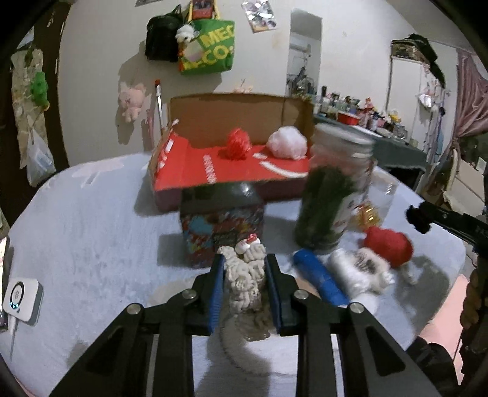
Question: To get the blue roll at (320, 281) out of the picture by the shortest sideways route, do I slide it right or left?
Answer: right

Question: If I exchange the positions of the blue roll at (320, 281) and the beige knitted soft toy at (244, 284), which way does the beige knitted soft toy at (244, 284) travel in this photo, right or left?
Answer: right

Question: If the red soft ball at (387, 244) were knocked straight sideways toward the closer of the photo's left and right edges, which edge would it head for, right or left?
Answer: right

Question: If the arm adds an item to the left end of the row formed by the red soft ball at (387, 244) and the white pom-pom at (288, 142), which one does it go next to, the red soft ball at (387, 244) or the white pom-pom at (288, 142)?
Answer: the white pom-pom

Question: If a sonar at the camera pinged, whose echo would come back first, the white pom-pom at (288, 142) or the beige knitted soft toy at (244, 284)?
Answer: the beige knitted soft toy

